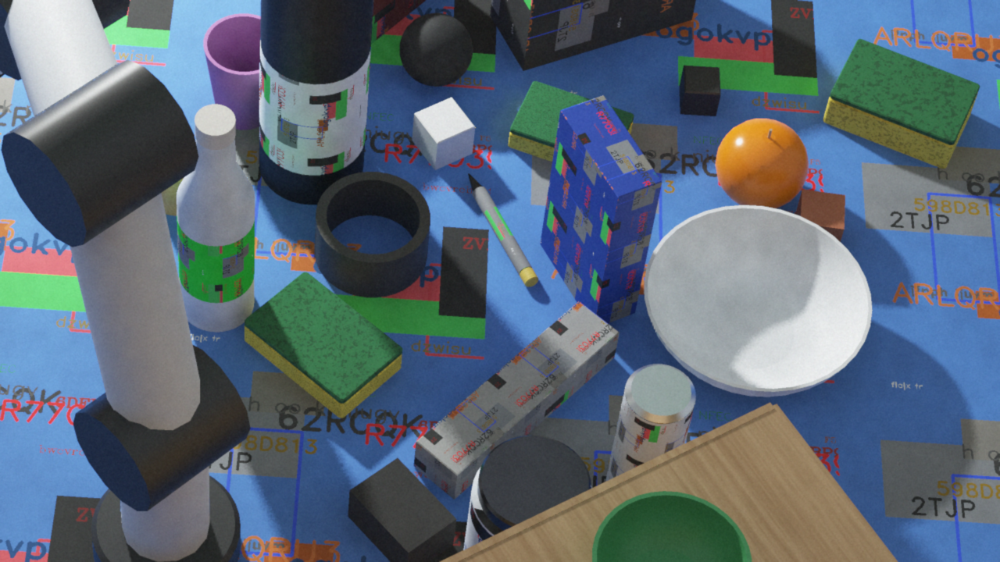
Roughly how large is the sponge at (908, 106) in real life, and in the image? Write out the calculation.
Real size: about 11.6 cm
Edges: (838, 78), (964, 128)
Size in pixels = sqrt((964 - 838)^2 + (128 - 78)^2) = 136 px
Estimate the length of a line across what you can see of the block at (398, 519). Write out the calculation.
Real size: about 5.8 cm
Edges: (373, 543), (429, 491)
Size in pixels = sqrt((429 - 373)^2 + (543 - 491)^2) = 76 px
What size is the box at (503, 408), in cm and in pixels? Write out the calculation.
Real size: about 19.5 cm
Edges: (427, 477), (603, 321)
Size in pixels = sqrt((603 - 427)^2 + (477 - 321)^2) = 235 px
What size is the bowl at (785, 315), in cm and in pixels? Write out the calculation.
Real size: about 18.3 cm
Edges: (654, 249), (857, 351)
Size in pixels = sqrt((857 - 654)^2 + (351 - 249)^2) = 227 px
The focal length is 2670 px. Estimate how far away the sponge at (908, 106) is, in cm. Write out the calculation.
Distance from the camera = focal length * real size / size in pixels = 2670 * 11.6 / 136 = 227.7 cm
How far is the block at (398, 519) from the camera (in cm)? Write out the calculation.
Distance from the camera = focal length * real size / size in pixels = 2670 * 5.8 / 76 = 203.8 cm
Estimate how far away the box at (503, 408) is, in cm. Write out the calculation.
Distance from the camera = focal length * real size / size in pixels = 2670 * 19.5 / 235 = 221.6 cm
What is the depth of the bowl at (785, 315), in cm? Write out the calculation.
Distance from the camera = focal length * real size / size in pixels = 2670 * 18.3 / 227 = 215.2 cm
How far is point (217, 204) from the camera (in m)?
2.02
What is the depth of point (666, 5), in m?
2.35
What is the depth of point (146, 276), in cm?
173.9
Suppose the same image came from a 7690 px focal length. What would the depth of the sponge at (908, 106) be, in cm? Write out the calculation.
Distance from the camera = focal length * real size / size in pixels = 7690 * 11.6 / 136 = 655.9 cm
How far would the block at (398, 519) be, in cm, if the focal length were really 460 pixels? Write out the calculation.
Distance from the camera = focal length * real size / size in pixels = 460 * 5.8 / 76 = 35.1 cm
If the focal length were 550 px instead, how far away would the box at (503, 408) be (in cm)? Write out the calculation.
Distance from the camera = focal length * real size / size in pixels = 550 * 19.5 / 235 = 45.6 cm
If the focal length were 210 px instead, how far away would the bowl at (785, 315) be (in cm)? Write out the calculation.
Distance from the camera = focal length * real size / size in pixels = 210 * 18.3 / 227 = 16.9 cm
